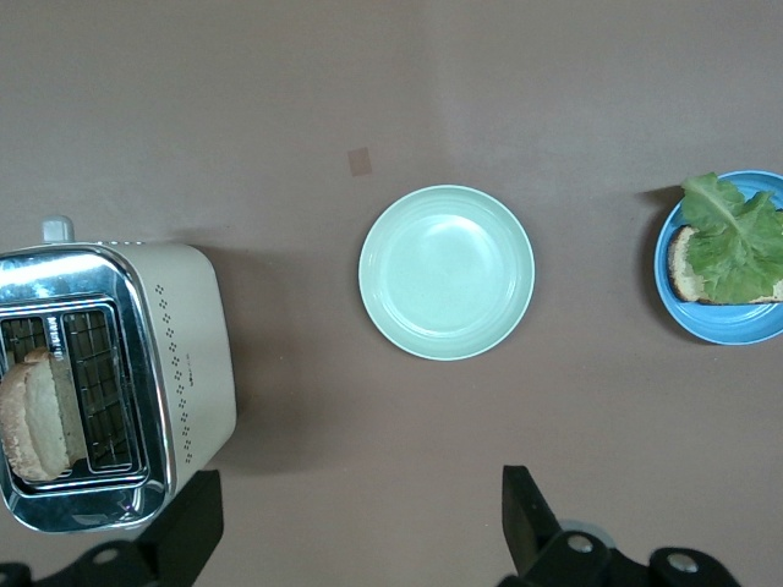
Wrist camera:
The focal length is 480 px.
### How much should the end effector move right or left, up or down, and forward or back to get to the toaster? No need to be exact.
Head 21 cm to the left, 3 cm up and 23 cm forward.

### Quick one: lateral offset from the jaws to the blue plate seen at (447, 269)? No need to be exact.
Probably 7 cm to the right.

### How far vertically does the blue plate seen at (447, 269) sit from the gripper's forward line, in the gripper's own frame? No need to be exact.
6 cm up.

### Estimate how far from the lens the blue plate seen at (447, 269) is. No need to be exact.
Maybe 56 cm.

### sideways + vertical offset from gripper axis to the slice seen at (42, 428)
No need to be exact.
To center the slice seen at (42, 428) on the tool axis, the gripper moves 27 cm to the left and 6 cm down.

